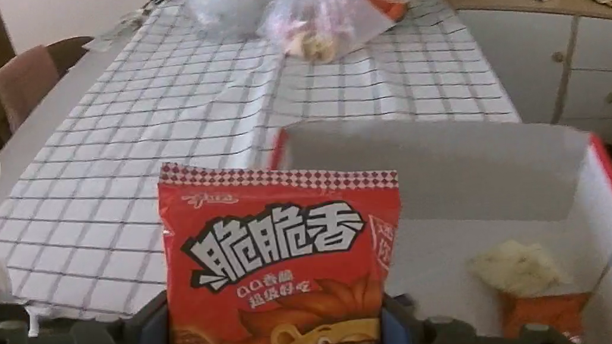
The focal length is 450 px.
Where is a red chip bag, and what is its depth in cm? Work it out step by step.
Position in the image: (276, 262)
Edge pixels: (167, 288), (382, 291)
Size in the image = √((382 − 167)² + (291 − 288)²) = 215 px
Actual size ≈ 6.4 cm
Depth = focal length × actual size ÷ size in the image = 450 × 6.4 ÷ 215 = 13.4 cm
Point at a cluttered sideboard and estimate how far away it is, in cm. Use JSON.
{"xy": [570, 58], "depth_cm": 78.5}
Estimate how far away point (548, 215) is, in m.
0.369
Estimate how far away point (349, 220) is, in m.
0.136
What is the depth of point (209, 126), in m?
0.581
